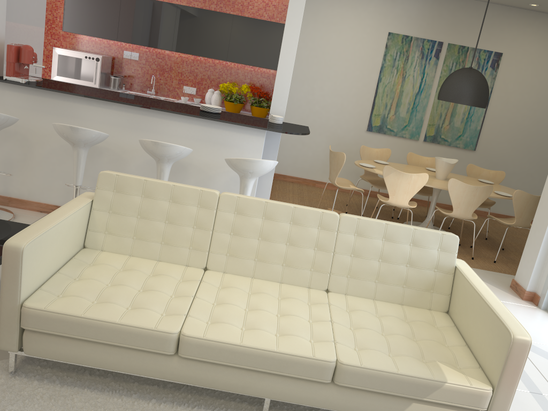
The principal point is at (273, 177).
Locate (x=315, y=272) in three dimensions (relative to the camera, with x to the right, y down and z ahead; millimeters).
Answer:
(264, 606, 3016)

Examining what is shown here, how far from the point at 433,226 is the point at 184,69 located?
14.2ft

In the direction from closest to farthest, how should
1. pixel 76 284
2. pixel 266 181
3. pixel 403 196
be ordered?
pixel 76 284 < pixel 266 181 < pixel 403 196

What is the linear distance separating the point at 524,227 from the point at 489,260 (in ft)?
1.87

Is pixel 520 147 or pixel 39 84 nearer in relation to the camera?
pixel 39 84

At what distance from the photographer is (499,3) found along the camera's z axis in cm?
691

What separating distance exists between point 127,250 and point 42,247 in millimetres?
627

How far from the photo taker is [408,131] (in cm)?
737

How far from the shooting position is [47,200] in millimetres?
4564

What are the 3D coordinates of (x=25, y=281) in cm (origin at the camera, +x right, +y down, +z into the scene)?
(-122, 51, 232)

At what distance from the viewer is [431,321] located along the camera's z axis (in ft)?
9.47

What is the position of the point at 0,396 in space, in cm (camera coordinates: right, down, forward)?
(-132, 105, 228)

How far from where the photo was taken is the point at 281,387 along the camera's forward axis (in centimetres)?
235

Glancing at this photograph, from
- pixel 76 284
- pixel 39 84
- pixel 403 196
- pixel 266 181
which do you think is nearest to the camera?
pixel 76 284

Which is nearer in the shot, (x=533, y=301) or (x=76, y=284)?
(x=76, y=284)

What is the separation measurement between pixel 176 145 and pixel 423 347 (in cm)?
236

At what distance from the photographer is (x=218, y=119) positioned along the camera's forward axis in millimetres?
4250

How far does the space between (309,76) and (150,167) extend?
3584 mm

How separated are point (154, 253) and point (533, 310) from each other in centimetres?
354

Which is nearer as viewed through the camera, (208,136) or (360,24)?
(208,136)

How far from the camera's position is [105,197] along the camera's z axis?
3.01 m

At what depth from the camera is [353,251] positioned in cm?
303

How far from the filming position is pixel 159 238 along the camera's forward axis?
3009mm
